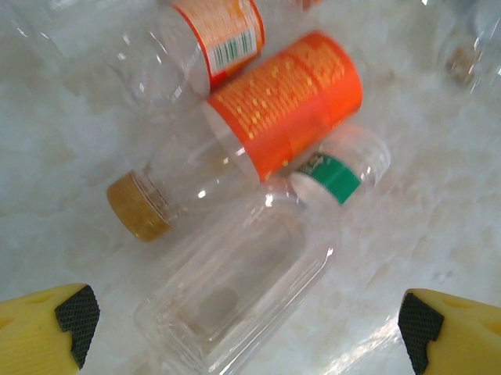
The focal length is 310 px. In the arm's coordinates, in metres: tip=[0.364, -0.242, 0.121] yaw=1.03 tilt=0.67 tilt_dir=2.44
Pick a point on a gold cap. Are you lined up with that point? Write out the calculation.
Gold cap: pixel (133, 207)
Spot straight below the gripper: (225, 277)
Error right in the picture: about -0.050 m
Error up in the picture: about 0.037 m
Picture right, in the arm's axes = (cos(yaw), sin(yaw)) = (cos(1.03), sin(1.03)) = (0.515, 0.857)
Picture up, in the arm's axes = (-sin(yaw), cos(yaw)) = (-0.857, 0.515)
Move = error right * picture right + error up * picture up = -0.050 * (0.515, 0.857) + 0.037 * (-0.857, 0.515) = (-0.057, -0.024) m
Target = tip + move = (0.364, -0.242) + (-0.057, -0.024) = (0.307, -0.266) m
Length of the move = sqrt((-0.057)^2 + (-0.024)^2) = 0.062 m
Lined up (within 0.02 m)? 0.062 >= 0.02, so no
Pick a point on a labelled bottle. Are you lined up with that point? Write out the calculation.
Labelled bottle: pixel (256, 263)
Spot straight below the gripper: (225, 277)
Error right in the picture: about 0.020 m
Error up in the picture: about 0.009 m
Picture right, in the arm's axes = (cos(yaw), sin(yaw)) = (cos(1.03), sin(1.03)) = (0.515, 0.857)
Picture up, in the arm's axes = (-sin(yaw), cos(yaw)) = (-0.857, 0.515)
Move = error right * picture right + error up * picture up = 0.020 * (0.515, 0.857) + 0.009 * (-0.857, 0.515) = (0.003, 0.022) m
Target = tip + move = (0.364, -0.242) + (0.003, 0.022) = (0.367, -0.220) m
Length of the move = sqrt(0.003^2 + 0.022^2) = 0.022 m
Lined up (within 0.02 m)? 0.022 >= 0.02, so no
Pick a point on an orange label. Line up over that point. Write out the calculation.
Orange label: pixel (287, 103)
Spot straight below the gripper: (225, 277)
Error right in the picture: about 0.026 m
Error up in the picture: about 0.091 m
Picture right, in the arm's axes = (cos(yaw), sin(yaw)) = (cos(1.03), sin(1.03)) = (0.515, 0.857)
Picture up, in the arm's axes = (-sin(yaw), cos(yaw)) = (-0.857, 0.515)
Move = error right * picture right + error up * picture up = 0.026 * (0.515, 0.857) + 0.091 * (-0.857, 0.515) = (-0.065, 0.069) m
Target = tip + move = (0.364, -0.242) + (-0.065, 0.069) = (0.299, -0.173) m
Length of the move = sqrt((-0.065)^2 + 0.069^2) = 0.095 m
Already lined up (within 0.02 m)? 0.095 >= 0.02, so no
